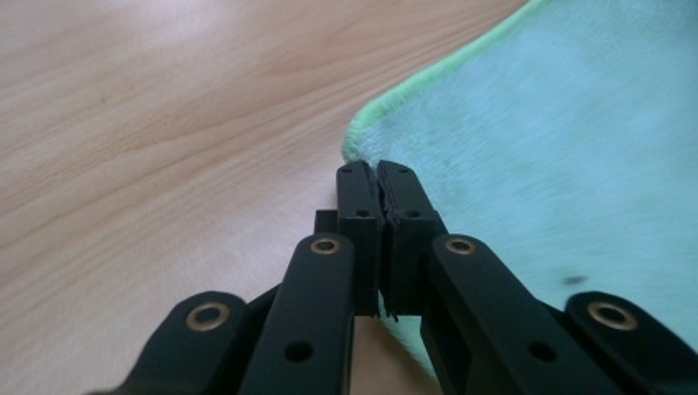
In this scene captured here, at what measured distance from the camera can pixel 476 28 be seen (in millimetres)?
171

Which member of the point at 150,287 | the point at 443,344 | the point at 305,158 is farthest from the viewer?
the point at 305,158

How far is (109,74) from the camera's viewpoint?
0.463ft

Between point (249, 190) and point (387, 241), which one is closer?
point (387, 241)

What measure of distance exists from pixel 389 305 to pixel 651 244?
10.3 centimetres

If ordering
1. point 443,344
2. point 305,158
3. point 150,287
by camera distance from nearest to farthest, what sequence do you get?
point 443,344 → point 150,287 → point 305,158

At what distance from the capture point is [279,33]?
15.8cm

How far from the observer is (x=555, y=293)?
0.358 feet

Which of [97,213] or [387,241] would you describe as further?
[97,213]

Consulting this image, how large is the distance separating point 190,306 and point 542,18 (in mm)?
200

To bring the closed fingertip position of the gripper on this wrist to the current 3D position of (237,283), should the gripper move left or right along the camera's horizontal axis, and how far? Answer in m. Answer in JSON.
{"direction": "left", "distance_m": 0.040}

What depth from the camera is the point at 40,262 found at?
0.365ft

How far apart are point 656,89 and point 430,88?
112 millimetres

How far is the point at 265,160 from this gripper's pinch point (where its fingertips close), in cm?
4.4

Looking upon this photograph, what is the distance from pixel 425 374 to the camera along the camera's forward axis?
10.6cm

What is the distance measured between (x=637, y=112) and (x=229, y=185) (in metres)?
0.178

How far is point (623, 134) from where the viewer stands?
0.496 ft

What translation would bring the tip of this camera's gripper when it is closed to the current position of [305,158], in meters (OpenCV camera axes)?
(-0.021, -0.010, 0.027)

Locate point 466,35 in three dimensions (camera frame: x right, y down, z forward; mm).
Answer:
(56, -77, 169)

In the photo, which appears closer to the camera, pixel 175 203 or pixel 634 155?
pixel 175 203

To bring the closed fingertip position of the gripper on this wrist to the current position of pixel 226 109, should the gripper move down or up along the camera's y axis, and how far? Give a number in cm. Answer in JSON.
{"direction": "up", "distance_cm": 3.0}

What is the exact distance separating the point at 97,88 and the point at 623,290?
200mm

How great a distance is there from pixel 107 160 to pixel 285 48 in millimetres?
83

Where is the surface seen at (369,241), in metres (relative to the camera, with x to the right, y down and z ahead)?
(0.005, 0.010, 0.084)

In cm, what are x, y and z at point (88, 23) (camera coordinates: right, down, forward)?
(-11.1, -7.4, 15.0)

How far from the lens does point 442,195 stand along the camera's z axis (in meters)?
0.122

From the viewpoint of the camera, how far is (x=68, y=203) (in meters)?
0.119
